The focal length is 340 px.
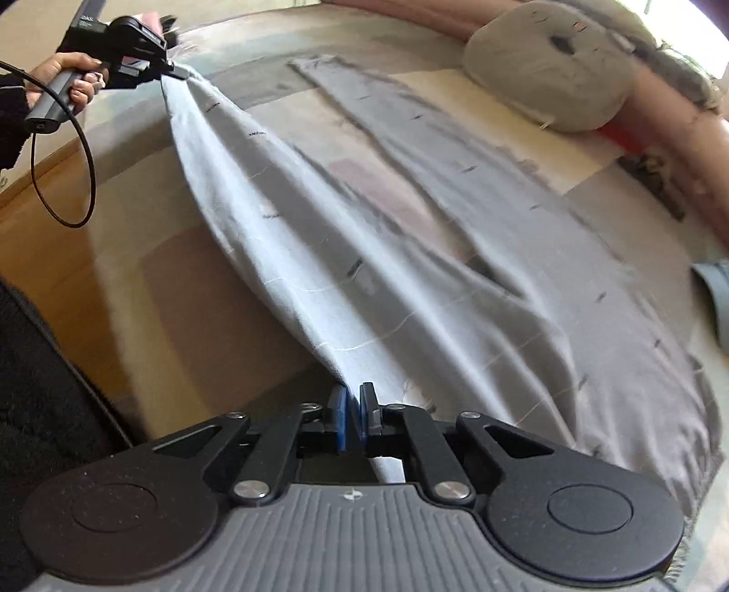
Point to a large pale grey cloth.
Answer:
(410, 255)

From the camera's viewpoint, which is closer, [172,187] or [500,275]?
[500,275]

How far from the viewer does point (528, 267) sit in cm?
26.9

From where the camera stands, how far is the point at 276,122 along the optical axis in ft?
1.188

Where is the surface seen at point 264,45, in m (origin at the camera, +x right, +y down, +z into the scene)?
(-0.200, -0.593, 0.556)

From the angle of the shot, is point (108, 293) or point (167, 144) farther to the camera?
point (167, 144)

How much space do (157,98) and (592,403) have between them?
2.359ft

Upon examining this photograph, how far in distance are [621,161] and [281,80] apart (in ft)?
1.966

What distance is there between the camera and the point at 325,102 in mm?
394

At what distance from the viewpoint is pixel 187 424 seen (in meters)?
0.192

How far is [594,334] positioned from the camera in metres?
0.237

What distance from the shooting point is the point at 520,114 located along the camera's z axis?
445 mm

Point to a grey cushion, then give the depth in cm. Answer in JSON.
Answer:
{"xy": [547, 68], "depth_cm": 39.5}

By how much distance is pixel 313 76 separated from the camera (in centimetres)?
43.4

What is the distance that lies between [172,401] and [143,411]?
2.6 centimetres

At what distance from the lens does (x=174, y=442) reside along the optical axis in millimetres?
71

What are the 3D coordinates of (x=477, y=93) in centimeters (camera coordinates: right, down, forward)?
(21.0, -37.9, 46.6)

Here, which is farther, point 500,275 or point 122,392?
point 500,275

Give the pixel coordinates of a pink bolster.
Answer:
(684, 150)

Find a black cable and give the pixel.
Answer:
[93,177]

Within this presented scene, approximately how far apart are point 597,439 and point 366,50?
736 millimetres
